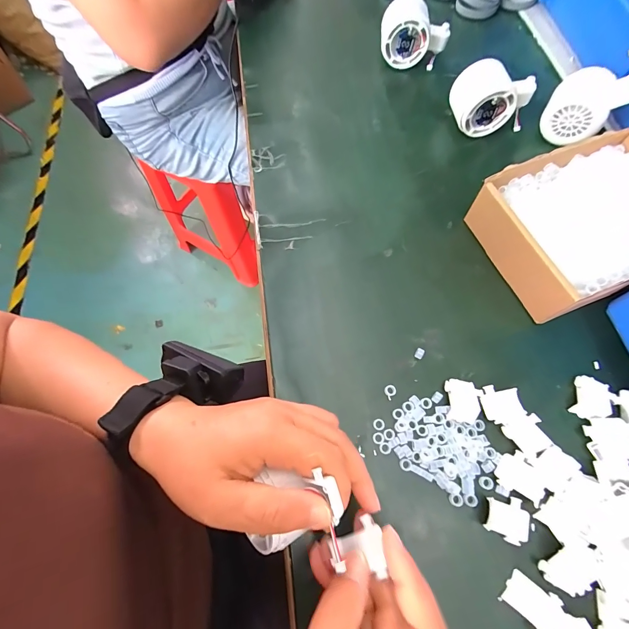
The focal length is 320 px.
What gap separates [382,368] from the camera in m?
0.283

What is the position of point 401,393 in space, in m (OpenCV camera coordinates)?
(0.074, 0.068, 0.273)

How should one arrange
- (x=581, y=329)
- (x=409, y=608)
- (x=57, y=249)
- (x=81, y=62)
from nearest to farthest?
(x=409, y=608), (x=581, y=329), (x=81, y=62), (x=57, y=249)

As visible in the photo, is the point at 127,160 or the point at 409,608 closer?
the point at 409,608

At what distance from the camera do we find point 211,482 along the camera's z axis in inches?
6.83

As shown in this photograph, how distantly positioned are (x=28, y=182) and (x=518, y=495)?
1.865 m

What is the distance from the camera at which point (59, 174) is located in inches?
53.46

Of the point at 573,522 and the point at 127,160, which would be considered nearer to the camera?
the point at 573,522

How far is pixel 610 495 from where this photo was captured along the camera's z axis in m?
0.226

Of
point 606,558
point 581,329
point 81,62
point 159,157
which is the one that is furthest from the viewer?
point 159,157

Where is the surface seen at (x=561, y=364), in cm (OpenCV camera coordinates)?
(21.5, 4.4, 28.0)

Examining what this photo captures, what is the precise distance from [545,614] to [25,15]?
6.835ft

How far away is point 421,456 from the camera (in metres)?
0.253

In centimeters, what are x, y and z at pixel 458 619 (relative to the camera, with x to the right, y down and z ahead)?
(9.9, 21.0, 22.1)

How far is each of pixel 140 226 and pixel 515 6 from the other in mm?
1282

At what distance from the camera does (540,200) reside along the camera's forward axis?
0.310m

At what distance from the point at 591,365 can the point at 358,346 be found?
0.202m

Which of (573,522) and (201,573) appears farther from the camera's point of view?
(201,573)

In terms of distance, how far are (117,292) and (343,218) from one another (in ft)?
3.787

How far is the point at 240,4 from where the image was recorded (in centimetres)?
46.8

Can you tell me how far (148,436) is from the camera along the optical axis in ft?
0.675

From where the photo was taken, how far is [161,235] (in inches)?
47.95

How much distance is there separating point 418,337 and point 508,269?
110mm
